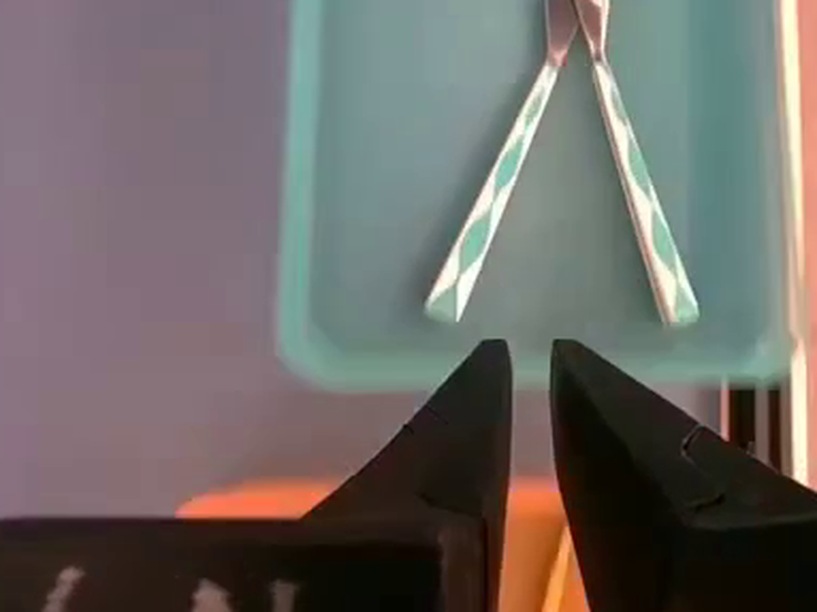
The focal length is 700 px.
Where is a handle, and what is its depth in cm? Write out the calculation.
Position in the image: (451, 293)
Opposite edges: (438, 318), (556, 70)
Size in pixels = √((556 − 438)² + (318 − 70)²) = 275 px
Actual size ≈ 12.4 cm
Distance = focal length × actual size ÷ size in pixels = 700 × 12.4 ÷ 275 = 31.6 cm
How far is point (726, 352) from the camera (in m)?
0.309
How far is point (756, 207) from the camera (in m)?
0.285
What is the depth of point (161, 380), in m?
0.265
